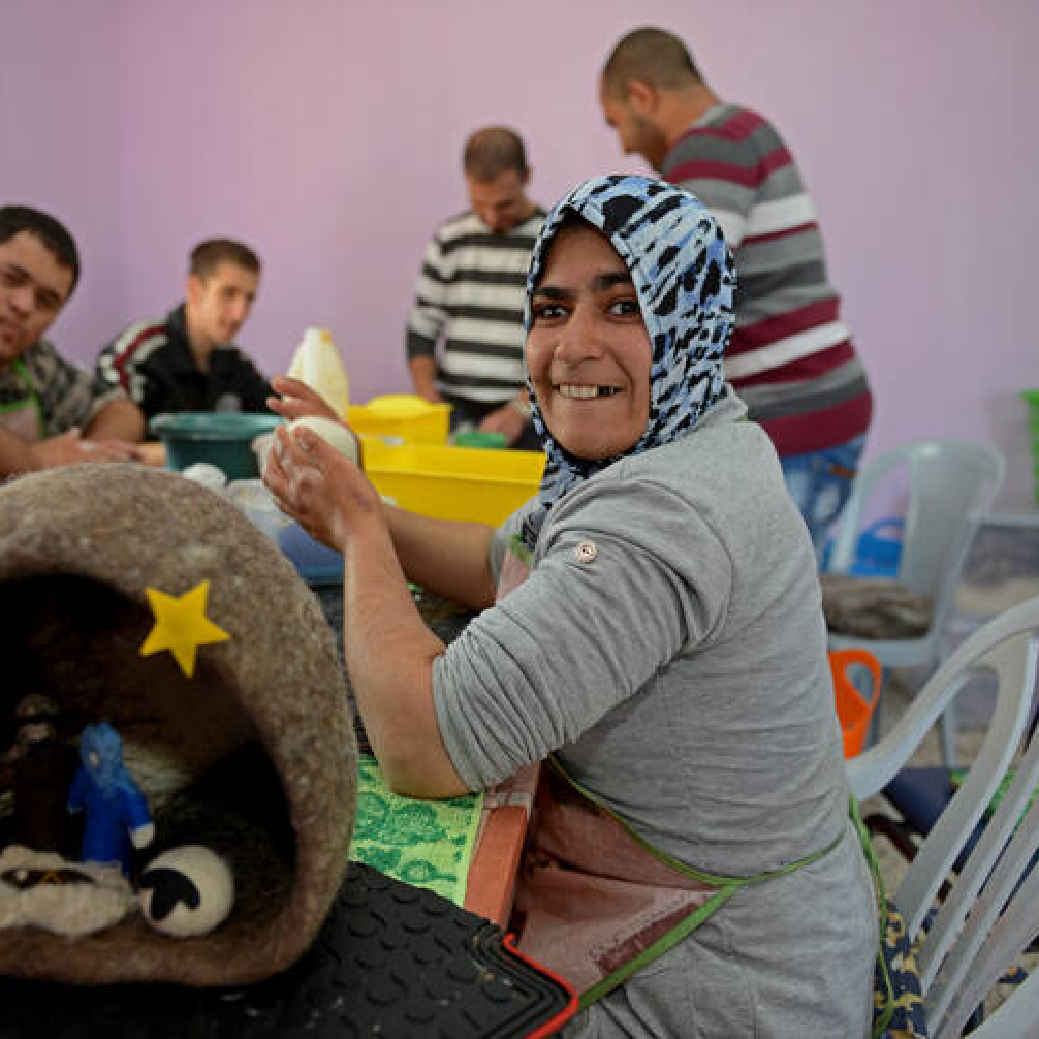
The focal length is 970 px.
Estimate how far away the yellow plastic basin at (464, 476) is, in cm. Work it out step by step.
Endpoints: (363, 462), (541, 479)
True size ≈ 27.8 cm
Size in the image = √((541 - 363)² + (479 - 462)²) = 179 px
Distance from the camera = focal length · true size / size in the image = 970 · 27.8 / 179 = 150.6 cm
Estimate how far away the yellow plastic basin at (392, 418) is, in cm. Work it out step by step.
Endpoints: (348, 413), (450, 420)
True size ≈ 21.0 cm
Size in the image = √((450 - 348)² + (420 - 413)²) = 102 px
Distance from the camera = focal length · true size / size in the image = 970 · 21.0 / 102 = 199.7 cm
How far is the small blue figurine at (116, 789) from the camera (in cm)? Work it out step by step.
Endpoints: (96, 723), (125, 875)
True size ≈ 8.9 cm
Size in the image = √((125 - 96)² + (875 - 723)²) = 155 px
Distance from the camera = focal length · true size / size in the image = 970 · 8.9 / 155 = 55.7 cm
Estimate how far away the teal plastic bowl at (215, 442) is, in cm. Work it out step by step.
Endpoints: (149, 424), (278, 424)
True size ≈ 20.0 cm
Size in the image = 278 - 149 = 129 px
Distance from the camera = focal length · true size / size in the image = 970 · 20.0 / 129 = 150.4 cm
